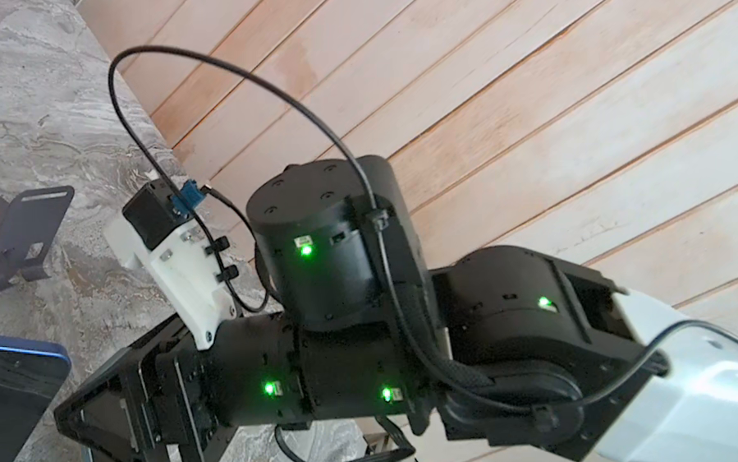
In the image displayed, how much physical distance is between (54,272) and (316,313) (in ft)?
0.927

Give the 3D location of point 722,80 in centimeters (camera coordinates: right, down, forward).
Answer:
(30.9, -13.5, 64.0)

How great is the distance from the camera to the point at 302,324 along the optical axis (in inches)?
11.04

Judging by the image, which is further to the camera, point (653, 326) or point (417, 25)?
point (417, 25)

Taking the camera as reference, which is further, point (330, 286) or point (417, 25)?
point (417, 25)

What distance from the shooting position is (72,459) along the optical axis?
36.5 cm

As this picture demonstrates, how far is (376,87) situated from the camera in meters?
0.686

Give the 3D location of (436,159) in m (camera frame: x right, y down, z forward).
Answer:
(0.068, -0.079, 0.702)

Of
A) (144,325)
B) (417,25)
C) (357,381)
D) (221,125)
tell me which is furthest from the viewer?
(221,125)

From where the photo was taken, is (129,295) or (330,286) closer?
(330,286)

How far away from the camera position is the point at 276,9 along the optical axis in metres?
0.674

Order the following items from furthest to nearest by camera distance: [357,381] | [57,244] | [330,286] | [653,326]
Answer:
[57,244] → [653,326] → [357,381] → [330,286]

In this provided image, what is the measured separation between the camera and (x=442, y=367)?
0.908ft

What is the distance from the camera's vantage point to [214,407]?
0.305 meters

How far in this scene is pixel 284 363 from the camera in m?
0.297

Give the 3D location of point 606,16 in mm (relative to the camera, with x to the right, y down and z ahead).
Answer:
(218, -201, 635)

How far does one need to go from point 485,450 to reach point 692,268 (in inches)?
11.93

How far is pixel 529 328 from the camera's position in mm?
283

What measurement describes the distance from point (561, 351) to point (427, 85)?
0.446 meters

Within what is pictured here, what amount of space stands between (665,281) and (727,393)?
1.395 ft

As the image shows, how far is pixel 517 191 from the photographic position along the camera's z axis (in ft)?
2.289

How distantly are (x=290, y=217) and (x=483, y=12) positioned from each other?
471mm

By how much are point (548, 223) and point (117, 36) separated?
59.0 cm
